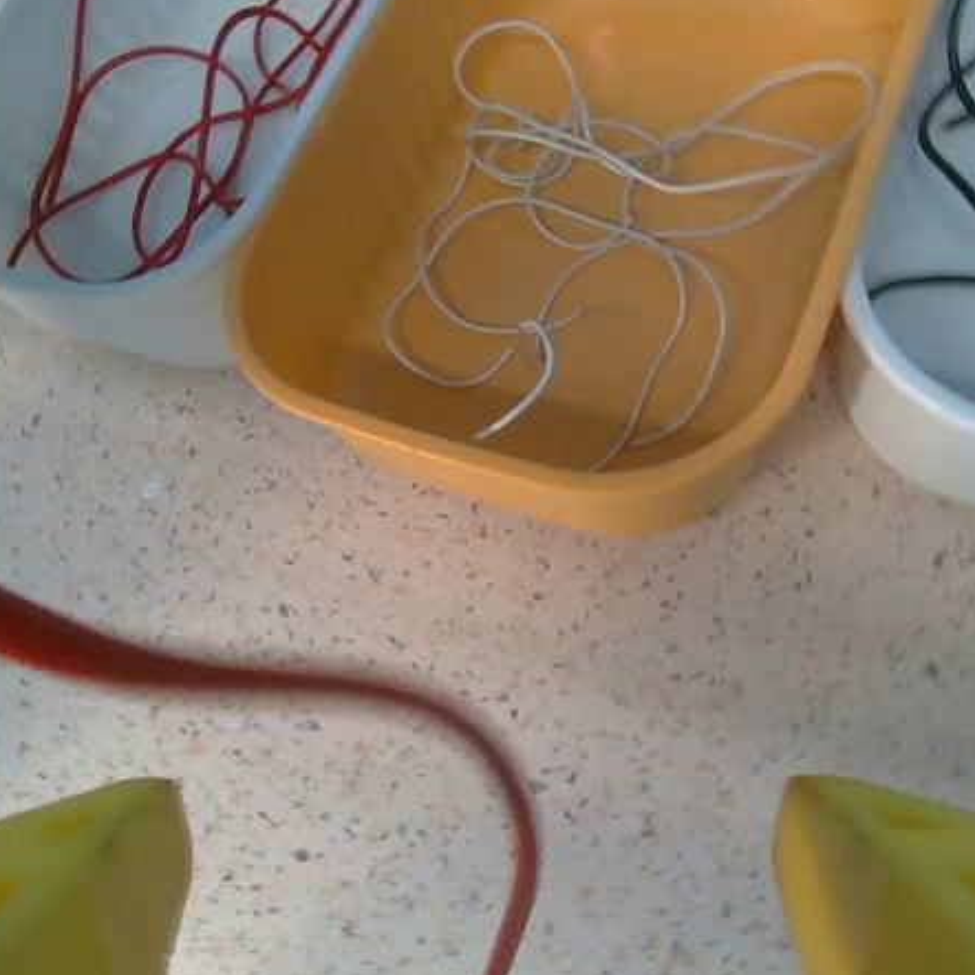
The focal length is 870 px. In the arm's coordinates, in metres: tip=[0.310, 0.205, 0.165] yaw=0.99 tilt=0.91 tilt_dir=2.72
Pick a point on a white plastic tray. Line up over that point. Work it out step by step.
White plastic tray: at (947, 411)
Spot straight below the gripper: (596, 871)
Gap right in the picture ≈ 0.089 m
Gap up in the picture ≈ 0.089 m
Picture right, in the arm's axes = (cos(yaw), sin(yaw)) = (cos(0.99), sin(0.99)) = (0.549, 0.836)
Picture up, in the arm's axes = (-sin(yaw), cos(yaw)) = (-0.836, 0.549)
Move = gap right · picture right + gap up · picture up = 0.089 · (0.549, 0.836) + 0.089 · (-0.836, 0.549) = (-0.026, 0.123) m
Target = tip + move = (0.310, 0.205) + (-0.026, 0.123) = (0.284, 0.328) m
Length of the move = √((-0.026)² + 0.123²) = 0.126 m
Already lined up (within 0.02 m)? 0.126 ≥ 0.02, so no
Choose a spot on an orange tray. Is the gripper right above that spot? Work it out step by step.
Orange tray: at (665, 40)
Spot straight below the gripper: (596, 871)
Gap right in the picture ≈ 0.048 m
Gap up in the picture ≈ 0.288 m
Picture right, in the arm's axes = (cos(yaw), sin(yaw)) = (cos(0.99), sin(0.99)) = (0.549, 0.836)
Picture up, in the arm's axes = (-sin(yaw), cos(yaw)) = (-0.836, 0.549)
Move = gap right · picture right + gap up · picture up = 0.048 · (0.549, 0.836) + 0.288 · (-0.836, 0.549) = (-0.214, 0.198) m
Target = tip + move = (0.310, 0.205) + (-0.214, 0.198) = (0.096, 0.403) m
Length of the move = √((-0.214)² + 0.198²) = 0.292 m
Lined up (within 0.02 m)? 0.292 ≥ 0.02, so no
